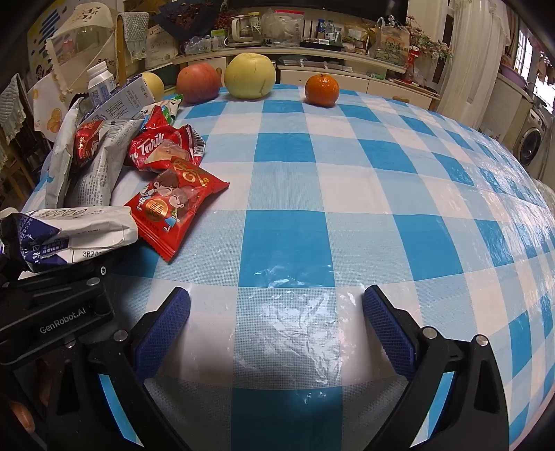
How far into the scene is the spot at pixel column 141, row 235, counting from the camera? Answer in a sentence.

Seen from the camera, the spot at pixel column 141, row 235 lies at a depth of 12 centimetres.

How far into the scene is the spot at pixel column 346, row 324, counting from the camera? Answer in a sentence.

Seen from the camera, the spot at pixel column 346, row 324 lies at a depth of 10 centimetres.

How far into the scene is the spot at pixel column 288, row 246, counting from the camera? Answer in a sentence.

Seen from the camera, the spot at pixel column 288, row 246 lies at a depth of 13 centimetres.

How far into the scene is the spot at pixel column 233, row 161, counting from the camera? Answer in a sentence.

Seen from the camera, the spot at pixel column 233, row 161 lies at a depth of 18 centimetres.

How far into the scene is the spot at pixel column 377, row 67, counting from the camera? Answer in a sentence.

Seen from the camera, the spot at pixel column 377, row 67 lies at a depth of 96 centimetres.

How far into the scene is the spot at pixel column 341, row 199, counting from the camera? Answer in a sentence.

Seen from the camera, the spot at pixel column 341, row 199 lies at a depth of 16 centimetres.

